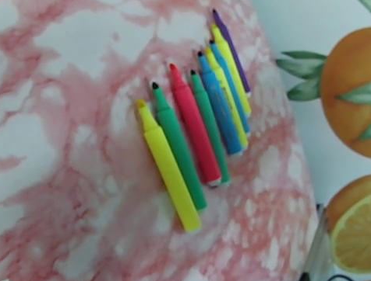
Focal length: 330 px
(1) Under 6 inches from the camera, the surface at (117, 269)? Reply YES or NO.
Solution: NO
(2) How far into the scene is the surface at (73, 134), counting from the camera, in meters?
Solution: ~0.213 meters
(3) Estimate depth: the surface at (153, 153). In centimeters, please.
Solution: ~26.6 centimeters
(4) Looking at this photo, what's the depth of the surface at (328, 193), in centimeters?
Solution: ~68.5 centimeters
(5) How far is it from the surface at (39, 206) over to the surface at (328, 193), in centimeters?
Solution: ~65.5 centimeters
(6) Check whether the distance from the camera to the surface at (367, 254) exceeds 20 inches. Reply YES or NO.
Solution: YES
